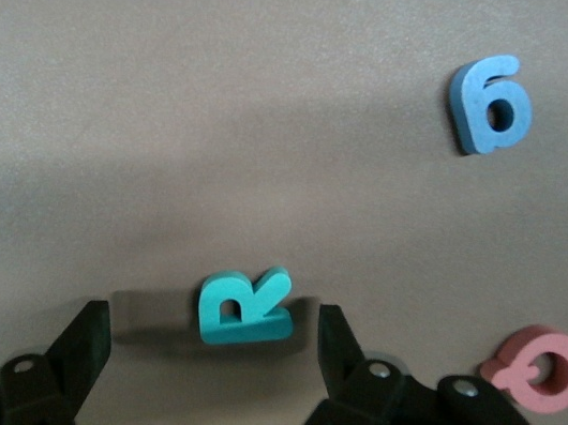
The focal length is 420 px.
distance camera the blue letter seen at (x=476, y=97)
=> 0.14 m
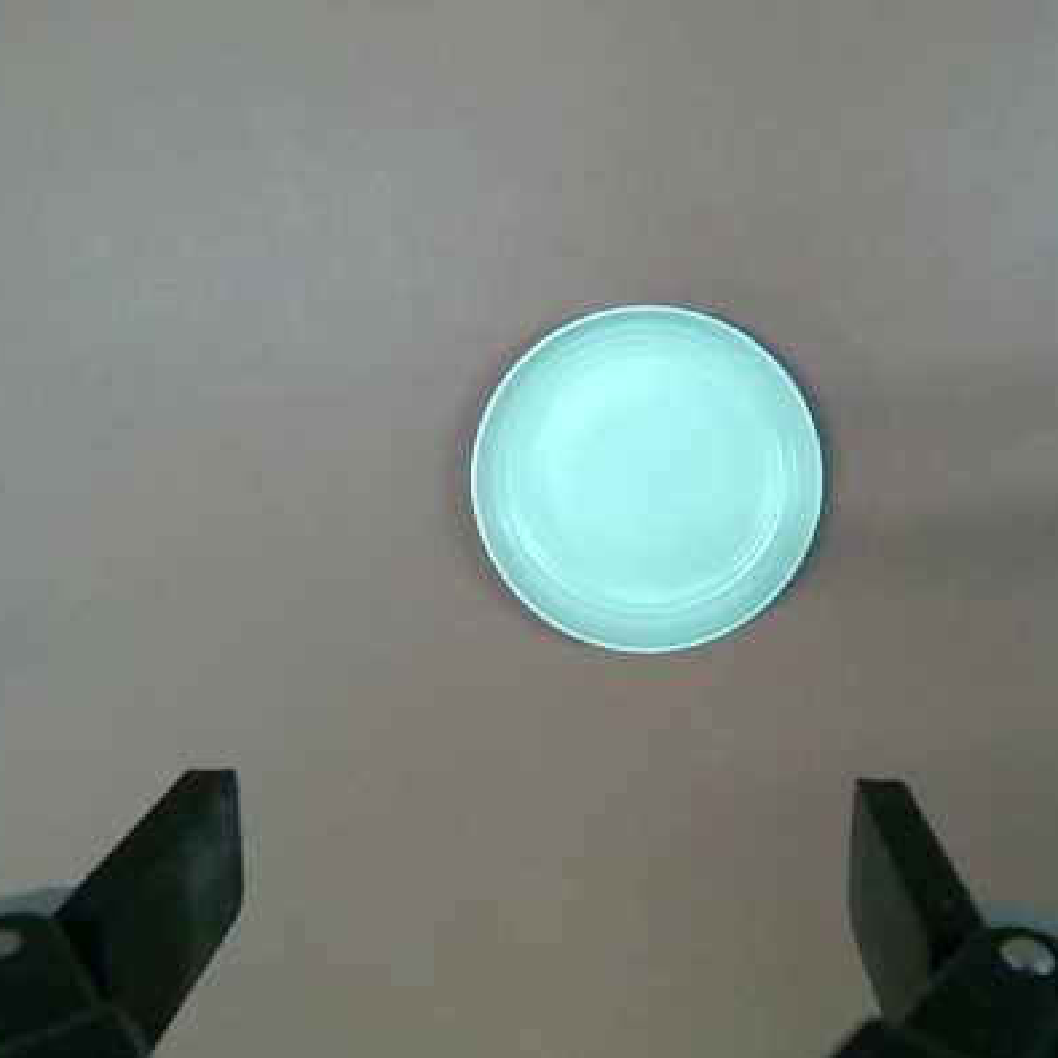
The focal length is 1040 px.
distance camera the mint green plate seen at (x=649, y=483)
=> 0.61 m
